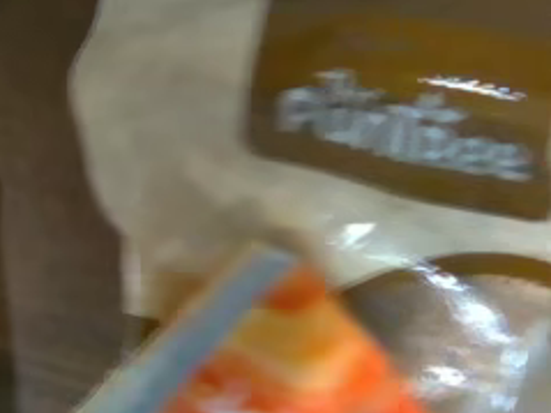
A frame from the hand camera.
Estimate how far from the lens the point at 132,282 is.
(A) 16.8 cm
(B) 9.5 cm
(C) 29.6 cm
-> (A)
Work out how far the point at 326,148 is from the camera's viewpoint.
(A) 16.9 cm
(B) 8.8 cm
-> (A)
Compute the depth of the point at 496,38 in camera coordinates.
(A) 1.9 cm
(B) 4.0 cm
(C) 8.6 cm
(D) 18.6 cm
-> (D)
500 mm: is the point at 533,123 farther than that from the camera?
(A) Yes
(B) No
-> (B)
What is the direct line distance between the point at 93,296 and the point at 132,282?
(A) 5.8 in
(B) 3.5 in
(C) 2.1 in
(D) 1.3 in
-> (C)
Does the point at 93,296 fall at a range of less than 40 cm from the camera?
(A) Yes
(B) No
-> (A)
